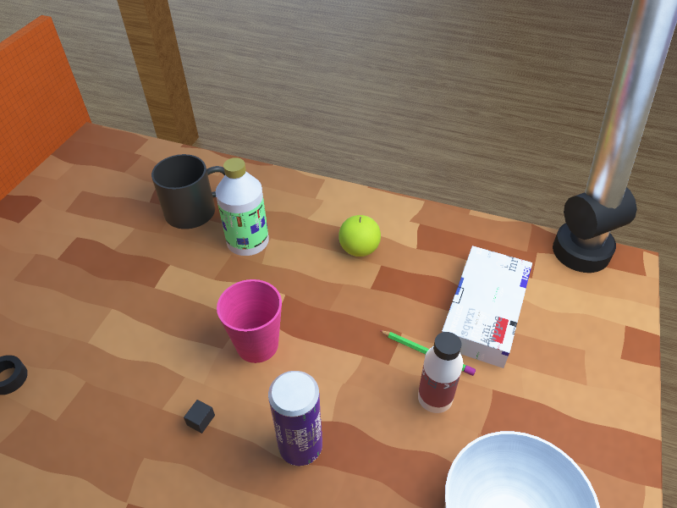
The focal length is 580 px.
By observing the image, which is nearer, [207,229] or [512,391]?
[512,391]

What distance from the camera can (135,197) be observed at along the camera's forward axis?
100.4 cm

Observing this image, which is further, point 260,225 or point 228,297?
point 260,225

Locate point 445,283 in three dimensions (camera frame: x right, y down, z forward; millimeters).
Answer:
(160, 44, 871)

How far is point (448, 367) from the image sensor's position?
65.9 centimetres

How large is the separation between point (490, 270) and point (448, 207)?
0.598 feet

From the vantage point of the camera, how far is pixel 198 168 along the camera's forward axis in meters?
0.953

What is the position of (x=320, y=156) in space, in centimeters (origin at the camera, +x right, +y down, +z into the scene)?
(-7.7, -41.6, 247.0)

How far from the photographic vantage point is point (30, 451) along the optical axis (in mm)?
701

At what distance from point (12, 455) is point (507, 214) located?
188.6 centimetres

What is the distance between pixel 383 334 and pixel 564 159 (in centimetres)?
192.9

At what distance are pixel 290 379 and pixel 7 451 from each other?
376 millimetres

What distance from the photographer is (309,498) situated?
661 millimetres

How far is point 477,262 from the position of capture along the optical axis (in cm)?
84.6

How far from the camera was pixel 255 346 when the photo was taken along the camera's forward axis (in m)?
0.740

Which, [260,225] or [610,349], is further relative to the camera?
[260,225]

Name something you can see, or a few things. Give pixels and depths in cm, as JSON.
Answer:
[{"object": "mug", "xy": [188, 199], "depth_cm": 90.7}, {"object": "can", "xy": [296, 416], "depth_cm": 59.0}, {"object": "box", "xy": [488, 305], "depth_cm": 79.3}, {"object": "bottle", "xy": [242, 209], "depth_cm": 83.8}]

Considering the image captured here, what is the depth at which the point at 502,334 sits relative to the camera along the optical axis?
761 millimetres
